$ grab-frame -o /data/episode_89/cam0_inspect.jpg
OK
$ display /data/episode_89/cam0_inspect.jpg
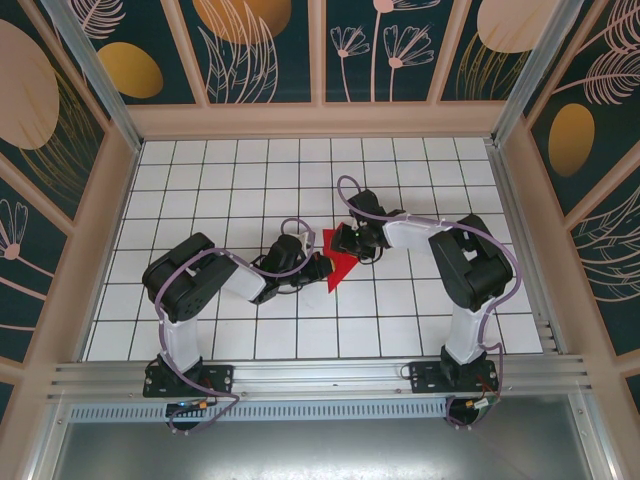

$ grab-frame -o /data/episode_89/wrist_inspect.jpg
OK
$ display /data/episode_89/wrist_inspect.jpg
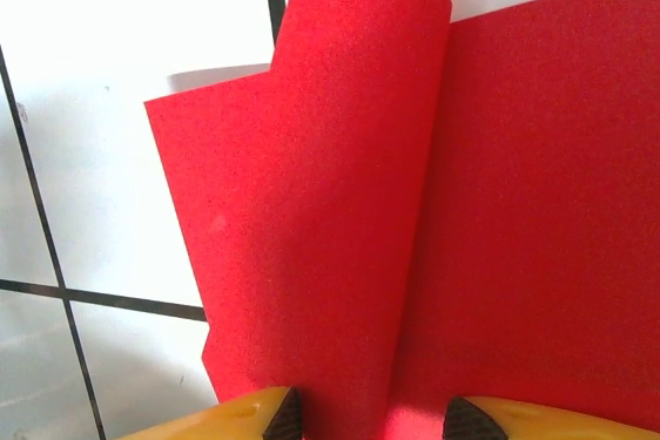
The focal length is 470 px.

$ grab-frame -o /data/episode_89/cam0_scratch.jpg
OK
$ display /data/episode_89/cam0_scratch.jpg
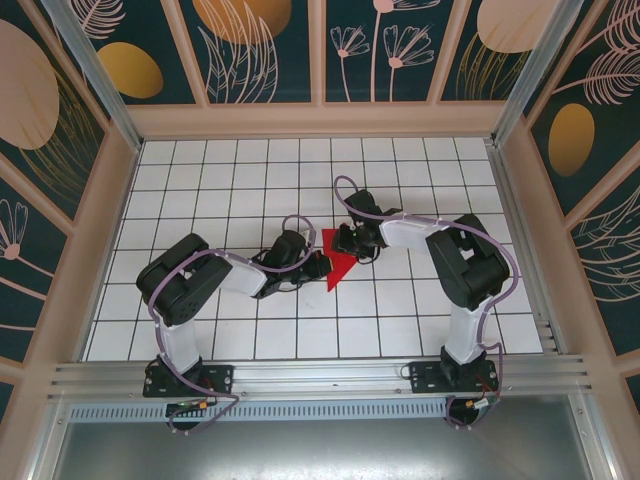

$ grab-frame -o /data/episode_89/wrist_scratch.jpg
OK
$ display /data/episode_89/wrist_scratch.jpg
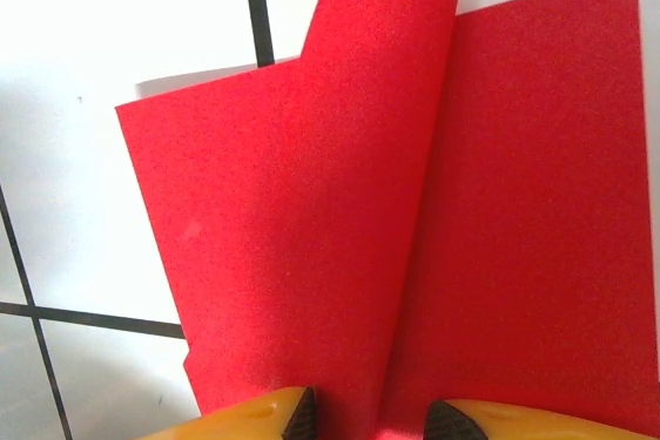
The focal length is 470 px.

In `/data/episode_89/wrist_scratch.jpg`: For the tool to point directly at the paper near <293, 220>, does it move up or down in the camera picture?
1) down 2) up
2)

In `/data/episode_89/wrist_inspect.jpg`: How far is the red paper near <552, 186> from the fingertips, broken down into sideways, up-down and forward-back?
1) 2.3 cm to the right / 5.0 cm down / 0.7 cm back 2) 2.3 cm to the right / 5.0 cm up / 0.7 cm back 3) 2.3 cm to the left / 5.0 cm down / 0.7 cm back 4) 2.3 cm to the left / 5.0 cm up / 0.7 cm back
2)

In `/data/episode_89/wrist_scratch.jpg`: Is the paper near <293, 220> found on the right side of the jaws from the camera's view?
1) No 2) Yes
1)

